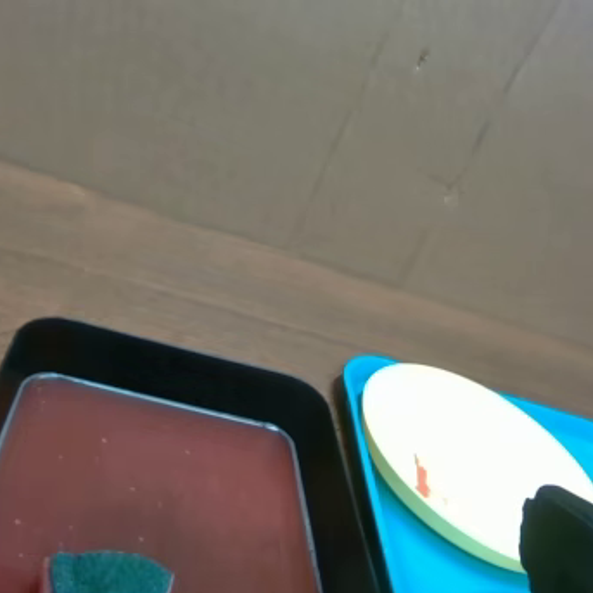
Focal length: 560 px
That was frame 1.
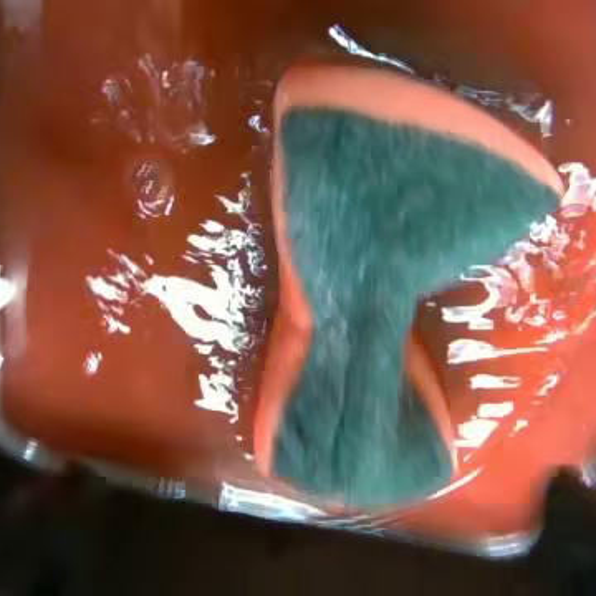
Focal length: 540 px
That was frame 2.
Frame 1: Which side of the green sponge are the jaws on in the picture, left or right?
right
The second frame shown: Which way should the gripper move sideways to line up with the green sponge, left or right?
right
